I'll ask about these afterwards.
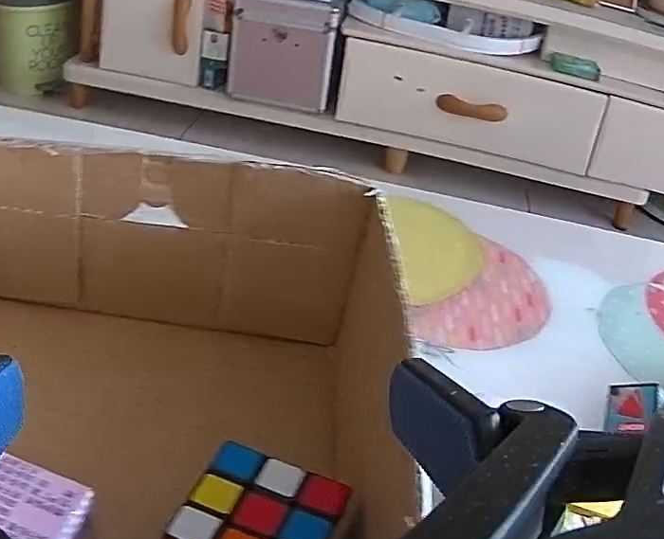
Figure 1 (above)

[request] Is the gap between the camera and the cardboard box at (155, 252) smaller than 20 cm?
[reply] no
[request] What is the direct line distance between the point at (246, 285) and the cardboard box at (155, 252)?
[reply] 5 cm
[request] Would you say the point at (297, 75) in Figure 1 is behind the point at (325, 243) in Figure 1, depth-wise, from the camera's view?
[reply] yes
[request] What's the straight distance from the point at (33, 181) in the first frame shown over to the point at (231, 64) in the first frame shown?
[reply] 111 cm
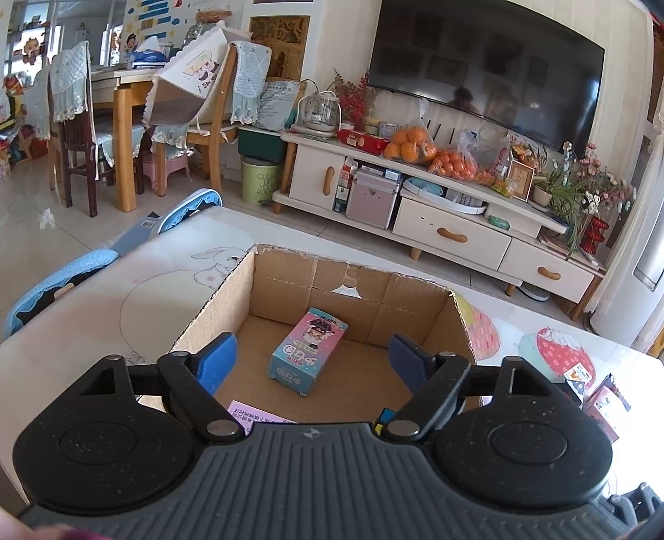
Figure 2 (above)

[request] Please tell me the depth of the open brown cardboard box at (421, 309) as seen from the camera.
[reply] 29 cm
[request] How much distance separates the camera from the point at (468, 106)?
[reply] 116 cm
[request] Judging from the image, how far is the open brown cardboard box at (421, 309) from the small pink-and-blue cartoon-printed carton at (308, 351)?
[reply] 12 cm
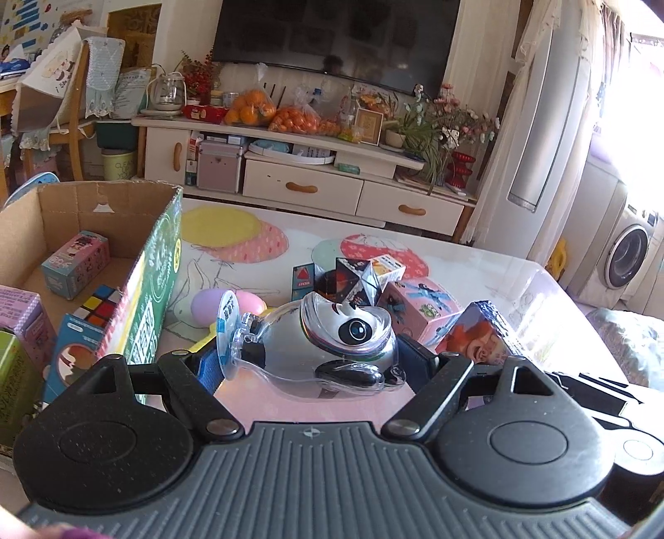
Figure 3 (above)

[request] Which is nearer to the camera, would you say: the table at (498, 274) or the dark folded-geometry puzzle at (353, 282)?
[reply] the dark folded-geometry puzzle
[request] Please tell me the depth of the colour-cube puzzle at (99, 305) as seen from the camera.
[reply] 19 cm
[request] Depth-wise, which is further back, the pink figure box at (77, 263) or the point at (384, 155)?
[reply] the point at (384, 155)
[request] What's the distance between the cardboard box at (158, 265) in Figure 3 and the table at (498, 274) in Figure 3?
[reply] 53 cm
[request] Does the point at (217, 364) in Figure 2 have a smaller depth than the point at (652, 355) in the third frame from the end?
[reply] yes
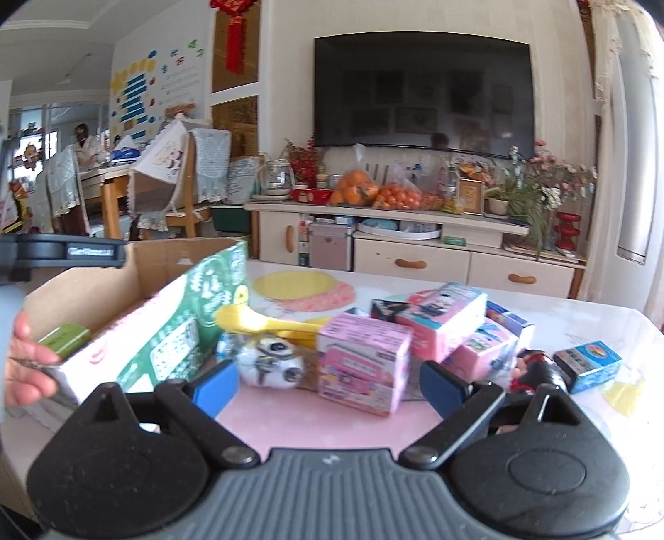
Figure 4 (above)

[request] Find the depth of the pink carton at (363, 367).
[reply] 23 cm
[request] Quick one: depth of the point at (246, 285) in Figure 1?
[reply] 33 cm
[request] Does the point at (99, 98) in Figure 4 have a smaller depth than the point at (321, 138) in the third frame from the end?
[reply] no
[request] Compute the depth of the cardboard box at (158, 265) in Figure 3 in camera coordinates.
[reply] 23 cm
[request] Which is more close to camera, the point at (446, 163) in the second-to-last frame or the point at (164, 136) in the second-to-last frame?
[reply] the point at (164, 136) in the second-to-last frame
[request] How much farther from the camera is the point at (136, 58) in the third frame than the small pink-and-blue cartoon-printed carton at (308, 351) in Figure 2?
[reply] 96 cm
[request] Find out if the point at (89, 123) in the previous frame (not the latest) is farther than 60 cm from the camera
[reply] yes
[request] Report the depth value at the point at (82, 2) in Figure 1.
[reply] 140 cm
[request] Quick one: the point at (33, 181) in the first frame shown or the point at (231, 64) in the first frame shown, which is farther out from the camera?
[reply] the point at (231, 64) in the first frame shown
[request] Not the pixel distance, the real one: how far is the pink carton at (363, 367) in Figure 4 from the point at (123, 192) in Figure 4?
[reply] 173 cm
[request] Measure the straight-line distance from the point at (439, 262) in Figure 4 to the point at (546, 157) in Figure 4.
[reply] 81 cm
